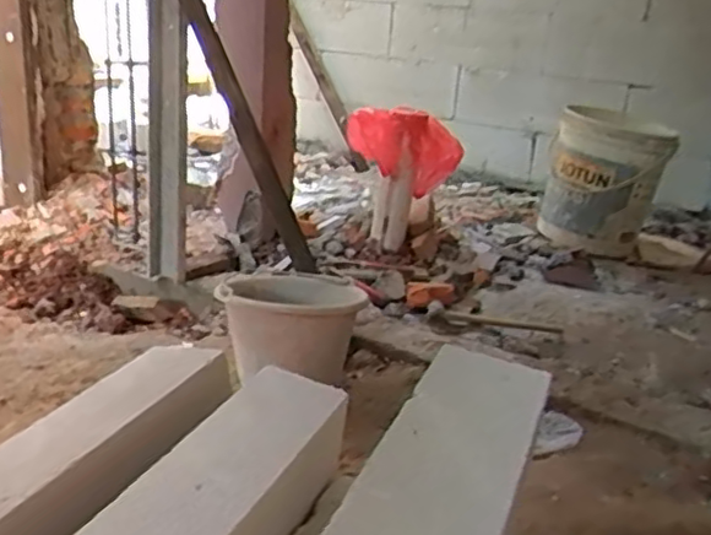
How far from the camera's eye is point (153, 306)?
1.497 m

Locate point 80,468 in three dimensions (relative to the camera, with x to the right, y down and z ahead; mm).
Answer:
(-298, 217, 787)

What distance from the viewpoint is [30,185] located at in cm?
194.5

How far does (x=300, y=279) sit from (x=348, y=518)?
86.4 centimetres

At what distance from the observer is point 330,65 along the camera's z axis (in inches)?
108.99

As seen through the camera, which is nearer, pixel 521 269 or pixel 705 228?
pixel 521 269

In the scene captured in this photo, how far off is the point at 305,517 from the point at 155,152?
36.82 inches

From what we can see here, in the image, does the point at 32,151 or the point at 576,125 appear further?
the point at 32,151

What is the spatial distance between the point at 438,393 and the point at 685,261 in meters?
1.494

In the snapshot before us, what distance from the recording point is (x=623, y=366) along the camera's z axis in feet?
4.394

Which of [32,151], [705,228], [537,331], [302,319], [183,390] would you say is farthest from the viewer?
[705,228]

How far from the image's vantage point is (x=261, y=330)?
1087 mm

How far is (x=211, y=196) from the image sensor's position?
2040 millimetres

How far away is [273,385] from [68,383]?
1.932 feet

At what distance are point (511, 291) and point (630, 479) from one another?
27.07 inches

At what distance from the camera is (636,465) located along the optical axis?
1028 mm

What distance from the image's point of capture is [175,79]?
1.363 meters

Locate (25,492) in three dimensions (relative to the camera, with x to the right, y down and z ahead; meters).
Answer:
(-0.263, 0.179, 0.578)

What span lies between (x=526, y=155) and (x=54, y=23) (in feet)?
4.759

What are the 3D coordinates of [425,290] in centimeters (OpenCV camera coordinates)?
(14.8, 4.8, 152.4)

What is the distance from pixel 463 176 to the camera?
8.510 feet

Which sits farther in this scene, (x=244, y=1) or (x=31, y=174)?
(x=31, y=174)

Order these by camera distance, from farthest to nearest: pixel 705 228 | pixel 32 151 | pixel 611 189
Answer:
pixel 705 228, pixel 32 151, pixel 611 189
